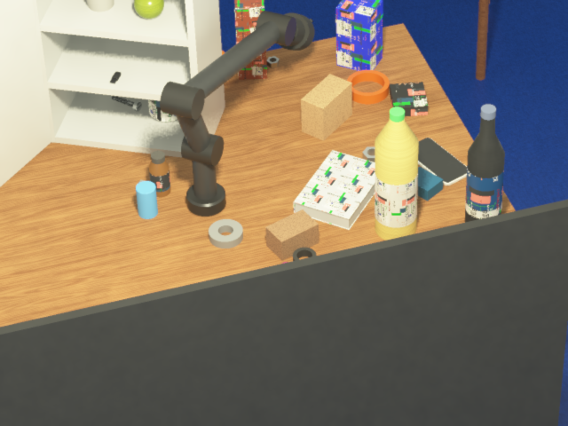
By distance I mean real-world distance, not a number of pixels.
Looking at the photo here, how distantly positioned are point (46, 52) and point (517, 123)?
1.780 metres

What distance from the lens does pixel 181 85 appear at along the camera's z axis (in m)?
3.878

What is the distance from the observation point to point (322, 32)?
5.885 metres

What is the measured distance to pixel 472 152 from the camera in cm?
395.4

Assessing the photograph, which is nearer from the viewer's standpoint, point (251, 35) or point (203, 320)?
point (203, 320)

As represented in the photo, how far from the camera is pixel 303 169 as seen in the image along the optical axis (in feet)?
13.906

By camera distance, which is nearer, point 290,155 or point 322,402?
point 322,402

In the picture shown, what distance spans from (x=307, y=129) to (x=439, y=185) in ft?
1.146

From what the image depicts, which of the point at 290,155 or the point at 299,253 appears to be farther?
the point at 290,155

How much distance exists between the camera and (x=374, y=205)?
4.040m

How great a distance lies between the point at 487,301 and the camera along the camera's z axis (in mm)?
3868

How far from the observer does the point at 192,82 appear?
3.911m

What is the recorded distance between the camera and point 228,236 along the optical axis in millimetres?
4054

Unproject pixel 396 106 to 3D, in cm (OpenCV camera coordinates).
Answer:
(25.1, -23.9, 435.3)

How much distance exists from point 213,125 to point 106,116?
248 millimetres

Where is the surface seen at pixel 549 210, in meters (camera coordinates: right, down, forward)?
(0.513, -0.004, 3.756)

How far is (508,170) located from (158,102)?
4.577 feet

